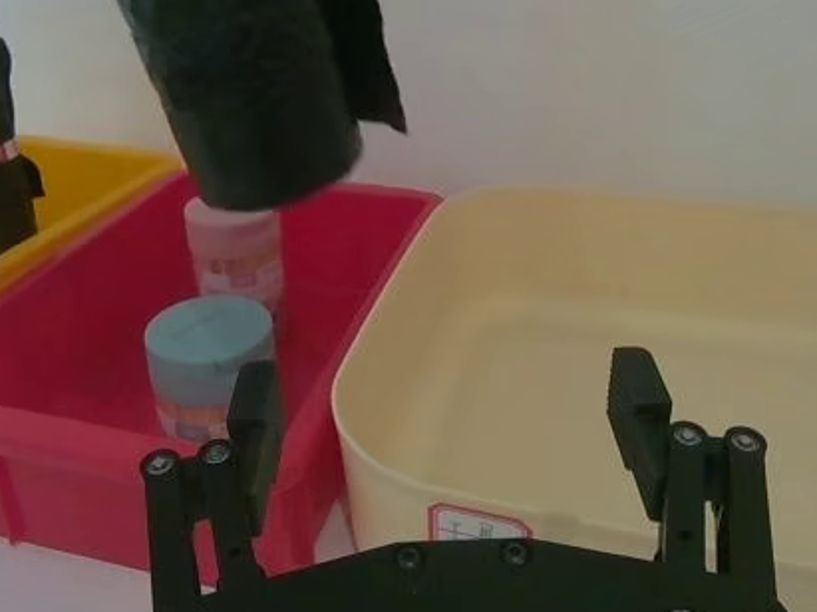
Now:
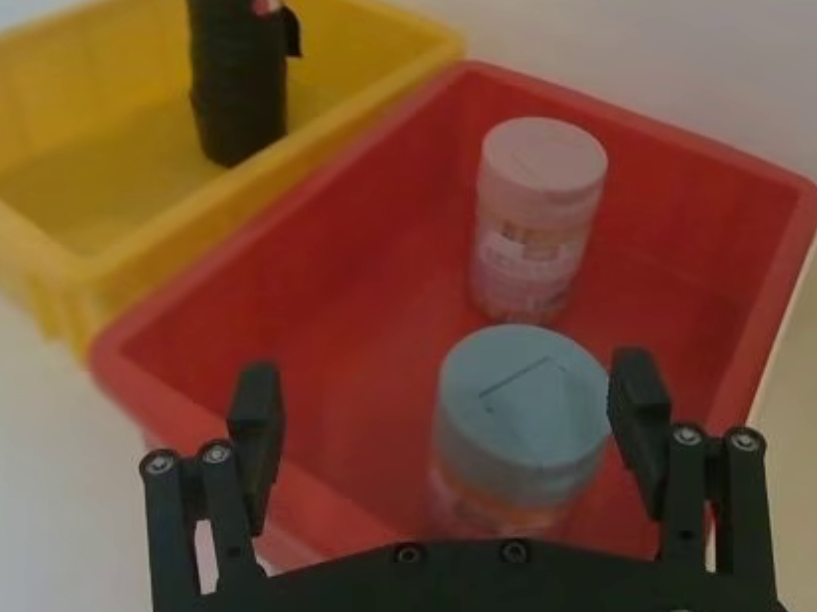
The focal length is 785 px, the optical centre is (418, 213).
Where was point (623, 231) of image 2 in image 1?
[325, 273]
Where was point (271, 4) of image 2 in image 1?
[9, 154]
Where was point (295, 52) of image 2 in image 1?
[39, 192]
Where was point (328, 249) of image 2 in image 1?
[78, 318]
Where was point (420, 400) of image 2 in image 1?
hidden
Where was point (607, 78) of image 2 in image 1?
hidden
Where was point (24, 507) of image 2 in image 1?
out of view
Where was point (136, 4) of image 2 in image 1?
out of view
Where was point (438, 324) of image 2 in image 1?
hidden
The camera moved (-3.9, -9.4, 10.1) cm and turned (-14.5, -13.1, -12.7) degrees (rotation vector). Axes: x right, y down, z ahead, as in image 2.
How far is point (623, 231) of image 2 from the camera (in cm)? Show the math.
In image 1: (325, 273)
Lens distortion: small
With the camera's turn undone = (325, 273) rotated by (14.5, 13.1, 12.7) degrees = (516, 71)
Disparity in y = 71 - 231 = -160 px
Pixels from centre = 71 - 213 = -142 px
Depth = (focal length * move down - pixels from centre * move ahead) / disparity = (785 * (-9.4) - (-142) * 10.1) / (-160) = (-7379 - (-1434.2)) / (-160) = -5944.8 / (-160) = 37.2 cm
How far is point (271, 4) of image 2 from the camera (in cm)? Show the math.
In image 1: (9, 154)
Lens distortion: small
With the camera's turn undone = (9, 154) rotated by (14.5, 13.1, 12.7) degrees = (241, -109)
Disparity in y = -109 - 4 = -113 px
Pixels from centre = -109 - 213 = -322 px
Depth = (focal length * move down - pixels from centre * move ahead) / disparity = (785 * (-9.4) - (-322) * 10.1) / (-113) = (-7379 - (-3252.2)) / (-113) = -4126.8 / (-113) = 36.5 cm
